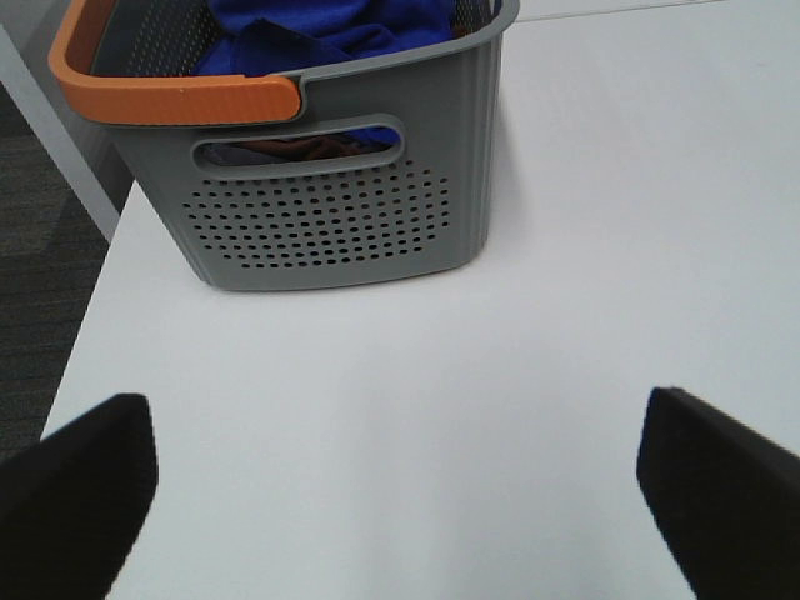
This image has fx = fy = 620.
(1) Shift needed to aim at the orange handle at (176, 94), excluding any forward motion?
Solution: 10.8 cm left and 4.5 cm up.
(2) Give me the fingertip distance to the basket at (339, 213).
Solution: The basket at (339, 213) is 28.3 cm away.
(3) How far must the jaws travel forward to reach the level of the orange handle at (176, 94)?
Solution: Approximately 22.5 cm.
